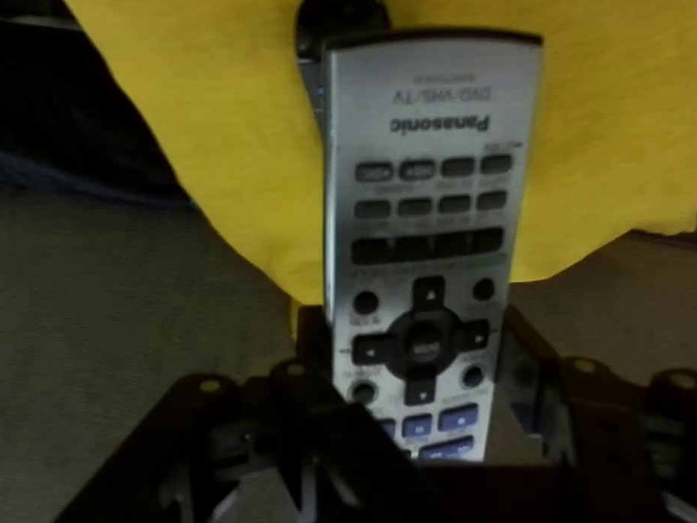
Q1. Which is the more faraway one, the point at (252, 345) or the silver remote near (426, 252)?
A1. That's the point at (252, 345).

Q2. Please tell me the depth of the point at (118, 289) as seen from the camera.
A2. Close to 50.9 cm.

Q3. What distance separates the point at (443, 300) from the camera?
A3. Around 14.9 cm.

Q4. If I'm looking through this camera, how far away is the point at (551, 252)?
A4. Depth: 39.0 cm.

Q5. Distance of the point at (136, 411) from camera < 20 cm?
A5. no

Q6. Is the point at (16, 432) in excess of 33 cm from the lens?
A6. yes

